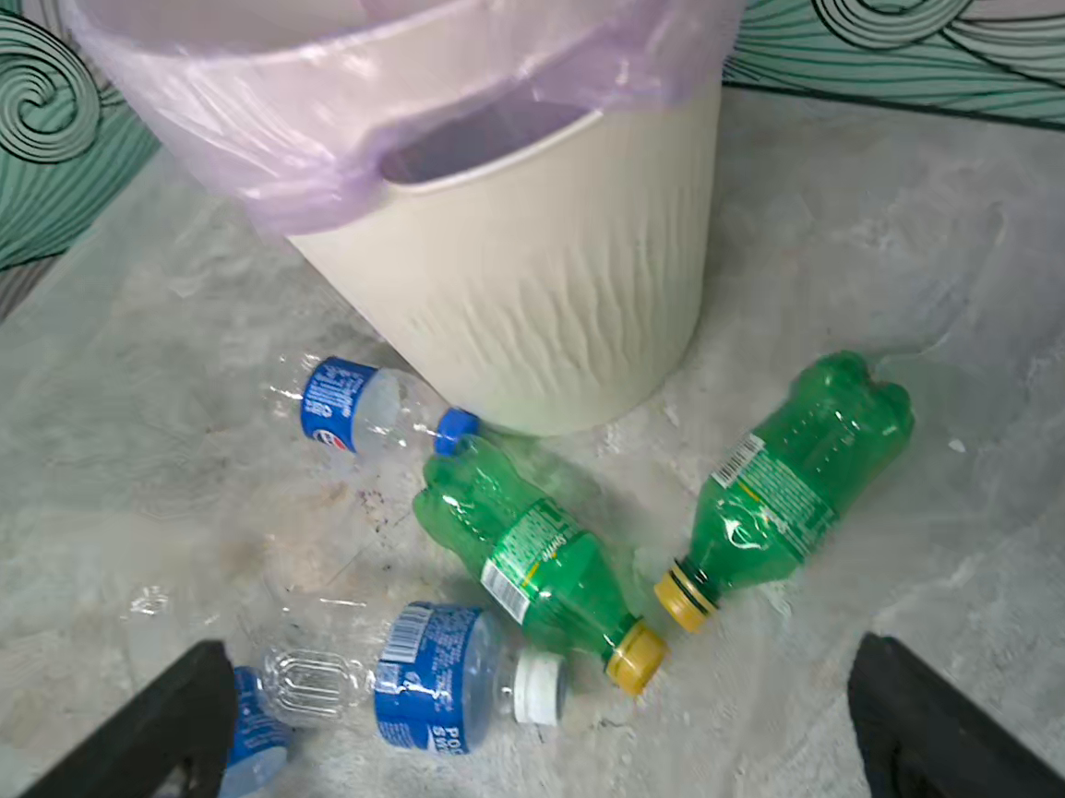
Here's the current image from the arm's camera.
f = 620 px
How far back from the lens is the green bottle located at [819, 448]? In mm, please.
Looking through the camera, the green bottle located at [819, 448] is about 316 mm away.
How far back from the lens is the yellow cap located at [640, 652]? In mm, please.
Looking through the camera, the yellow cap located at [640, 652] is about 302 mm away.
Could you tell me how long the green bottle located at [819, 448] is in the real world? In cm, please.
In real life, the green bottle located at [819, 448] is about 15.4 cm long.
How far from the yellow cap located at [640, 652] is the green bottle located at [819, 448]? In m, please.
The distance separating the green bottle located at [819, 448] and the yellow cap located at [640, 652] is roughly 0.130 m.
